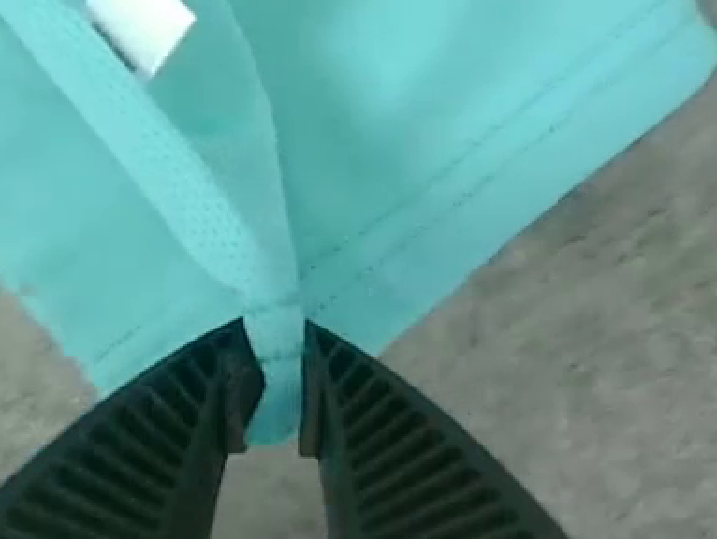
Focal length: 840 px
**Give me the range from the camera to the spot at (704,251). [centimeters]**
Around 20.9 centimeters.

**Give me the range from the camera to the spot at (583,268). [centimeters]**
Around 20.7 centimeters.

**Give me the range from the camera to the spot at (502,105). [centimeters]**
Around 17.4 centimeters.

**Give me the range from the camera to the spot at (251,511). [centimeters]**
Around 23.5 centimeters.

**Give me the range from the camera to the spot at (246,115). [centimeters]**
Around 16.6 centimeters.

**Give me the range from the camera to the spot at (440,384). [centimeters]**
Around 21.9 centimeters.

